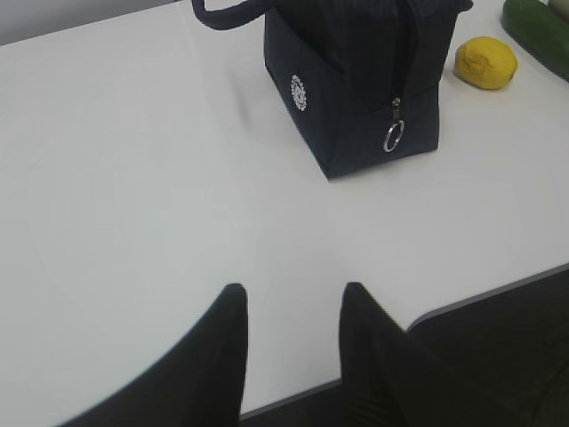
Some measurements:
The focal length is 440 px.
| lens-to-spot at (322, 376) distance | 33.4 cm. |
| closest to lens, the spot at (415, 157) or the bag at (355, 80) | The bag at (355, 80). |
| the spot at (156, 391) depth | 7.0 cm. |
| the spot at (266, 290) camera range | 38.1 cm. |
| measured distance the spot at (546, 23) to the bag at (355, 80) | 29.8 cm. |
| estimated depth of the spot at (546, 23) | 50.3 cm. |
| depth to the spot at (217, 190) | 45.3 cm. |
